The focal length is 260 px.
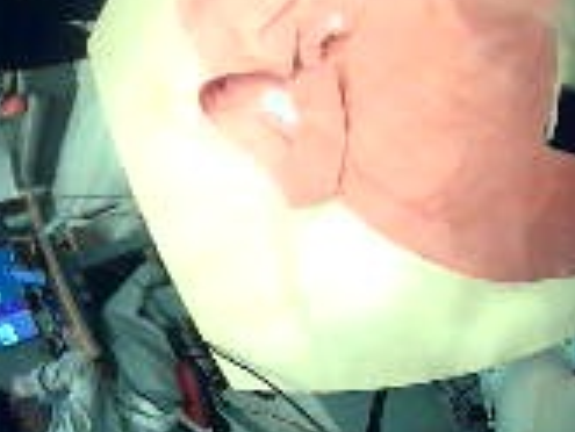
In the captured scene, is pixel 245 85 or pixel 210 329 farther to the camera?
pixel 210 329

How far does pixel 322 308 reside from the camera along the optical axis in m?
0.274

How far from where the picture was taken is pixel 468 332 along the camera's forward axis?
0.666ft

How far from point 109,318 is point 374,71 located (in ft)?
3.751

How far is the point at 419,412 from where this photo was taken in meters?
0.413

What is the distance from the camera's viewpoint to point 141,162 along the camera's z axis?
1.232 ft

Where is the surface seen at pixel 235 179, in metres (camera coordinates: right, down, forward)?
(-0.059, -0.042, 0.290)

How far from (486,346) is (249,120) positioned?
1.029 ft

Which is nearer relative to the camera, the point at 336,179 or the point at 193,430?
the point at 336,179

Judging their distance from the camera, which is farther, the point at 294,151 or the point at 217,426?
the point at 217,426

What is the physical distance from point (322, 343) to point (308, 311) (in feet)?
0.142

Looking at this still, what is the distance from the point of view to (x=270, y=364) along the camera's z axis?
337 mm

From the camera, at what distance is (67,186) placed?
2.656 meters

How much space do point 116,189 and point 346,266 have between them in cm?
224.7

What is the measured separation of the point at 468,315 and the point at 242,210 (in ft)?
0.833

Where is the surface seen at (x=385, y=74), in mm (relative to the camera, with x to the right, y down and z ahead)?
(76, -107, 178)

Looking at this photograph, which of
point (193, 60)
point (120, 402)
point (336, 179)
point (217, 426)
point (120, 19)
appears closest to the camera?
point (336, 179)

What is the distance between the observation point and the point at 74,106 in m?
2.127

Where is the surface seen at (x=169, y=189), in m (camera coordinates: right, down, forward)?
(-0.171, -0.038, 0.353)

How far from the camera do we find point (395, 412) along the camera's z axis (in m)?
0.442

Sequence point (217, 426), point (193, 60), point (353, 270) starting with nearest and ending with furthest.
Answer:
point (353, 270) → point (193, 60) → point (217, 426)

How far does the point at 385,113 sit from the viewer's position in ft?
0.606

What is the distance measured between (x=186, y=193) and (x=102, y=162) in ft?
7.426
